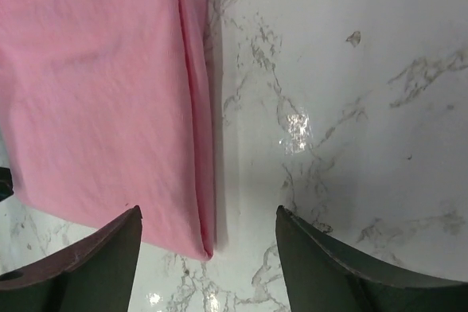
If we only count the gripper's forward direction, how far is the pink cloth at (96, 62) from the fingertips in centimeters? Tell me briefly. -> Around 9.1 cm to go.
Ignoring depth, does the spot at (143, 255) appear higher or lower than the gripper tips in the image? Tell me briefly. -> In the image, the spot at (143, 255) appears lower than the gripper tips.
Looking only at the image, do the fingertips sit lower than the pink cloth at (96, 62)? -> Yes.
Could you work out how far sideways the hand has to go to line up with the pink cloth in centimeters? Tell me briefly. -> Roughly 6.7 cm left.
